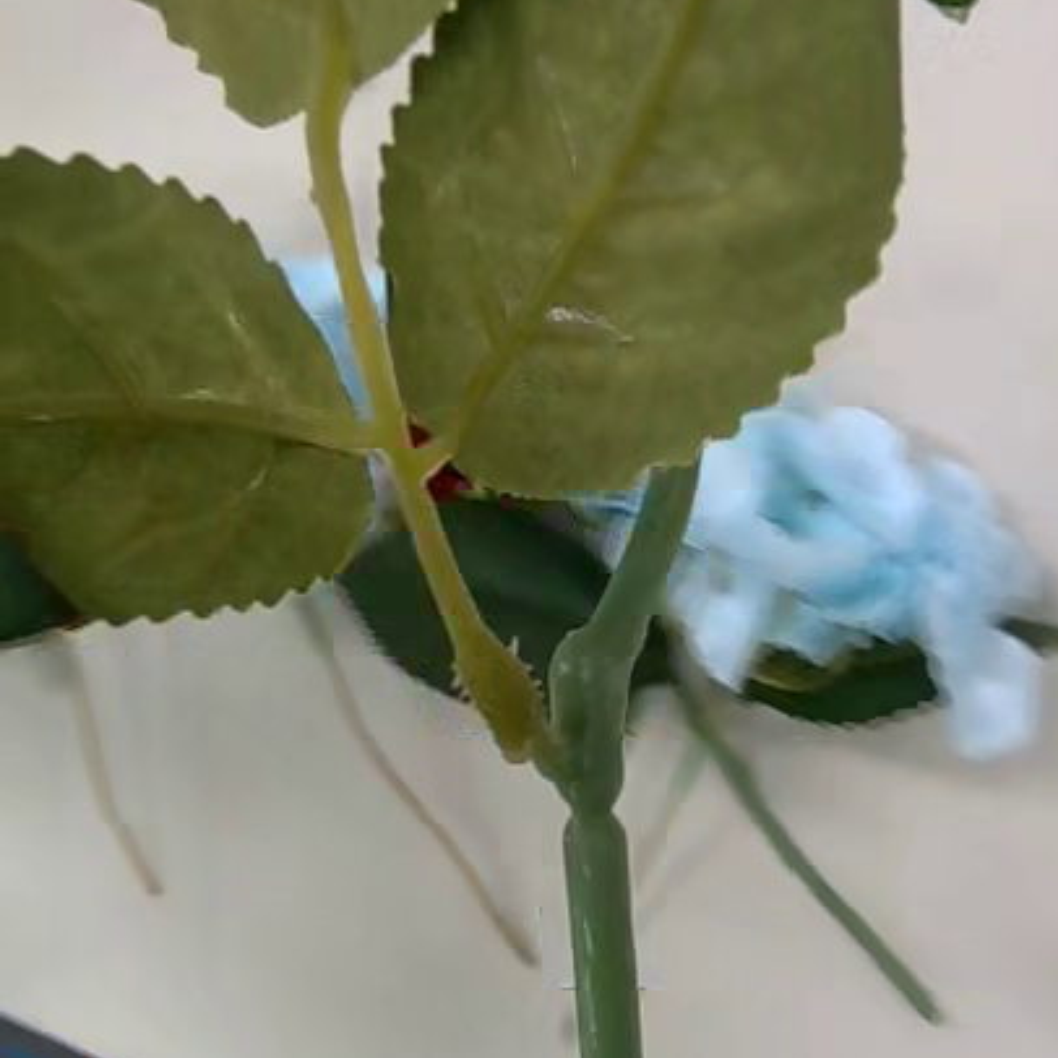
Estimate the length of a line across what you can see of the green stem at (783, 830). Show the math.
True size ≈ 15.0 cm
Opposite edges: (678, 689), (926, 1021)
Size in pixels = √((926 - 678)² + (1021 - 689)²) = 414 px
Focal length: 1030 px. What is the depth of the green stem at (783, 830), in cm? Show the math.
Depth = focal length × true size / size in pixels = 1030 × 15.0 / 414 = 37.3 cm
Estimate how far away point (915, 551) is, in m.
0.281
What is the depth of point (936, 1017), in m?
0.367
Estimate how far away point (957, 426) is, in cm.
32.9
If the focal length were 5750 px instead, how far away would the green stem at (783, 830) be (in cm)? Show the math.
Depth = focal length × true size / size in pixels = 5750 × 15.0 / 414 = 208.3 cm
